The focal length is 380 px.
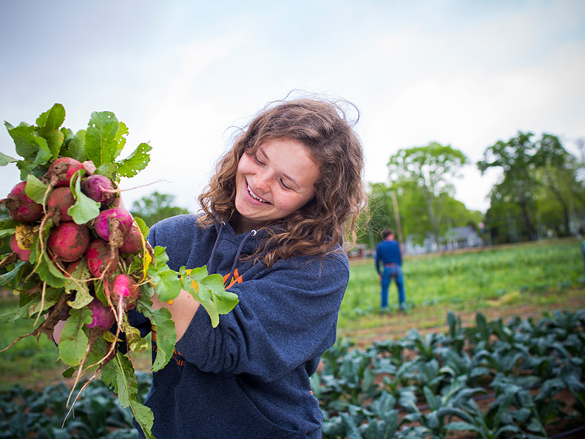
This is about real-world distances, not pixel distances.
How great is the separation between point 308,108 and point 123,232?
0.88 meters

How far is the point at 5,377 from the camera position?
638 centimetres

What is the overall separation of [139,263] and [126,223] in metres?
0.12

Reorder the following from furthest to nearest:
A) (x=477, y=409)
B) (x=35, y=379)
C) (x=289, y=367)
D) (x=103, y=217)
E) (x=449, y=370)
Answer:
1. (x=35, y=379)
2. (x=449, y=370)
3. (x=477, y=409)
4. (x=289, y=367)
5. (x=103, y=217)

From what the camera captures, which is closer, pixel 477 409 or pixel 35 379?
pixel 477 409

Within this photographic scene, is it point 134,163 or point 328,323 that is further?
point 328,323

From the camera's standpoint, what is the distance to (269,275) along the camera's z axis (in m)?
1.22

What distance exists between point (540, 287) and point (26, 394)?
10931mm

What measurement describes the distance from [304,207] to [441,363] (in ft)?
13.3

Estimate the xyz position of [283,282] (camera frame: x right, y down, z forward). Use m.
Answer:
(-0.03, 0.20, 1.19)

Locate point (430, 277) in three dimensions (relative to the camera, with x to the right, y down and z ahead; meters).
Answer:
(5.28, 2.20, 14.65)

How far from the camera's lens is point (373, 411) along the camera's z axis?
3.11 metres

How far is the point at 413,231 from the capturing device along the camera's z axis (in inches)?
1676

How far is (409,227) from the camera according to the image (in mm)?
42765

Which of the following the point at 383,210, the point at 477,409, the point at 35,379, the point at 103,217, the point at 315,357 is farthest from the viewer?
the point at 35,379

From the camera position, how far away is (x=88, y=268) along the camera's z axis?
875 millimetres

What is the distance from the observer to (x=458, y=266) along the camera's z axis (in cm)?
1569

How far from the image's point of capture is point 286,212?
1.41 metres

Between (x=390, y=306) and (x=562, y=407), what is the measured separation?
229 inches

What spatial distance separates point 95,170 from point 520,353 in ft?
13.9

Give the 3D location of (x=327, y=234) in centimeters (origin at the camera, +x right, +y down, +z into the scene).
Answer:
(13, 6, 143)

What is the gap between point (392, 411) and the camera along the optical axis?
2752 millimetres

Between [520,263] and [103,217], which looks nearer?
[103,217]
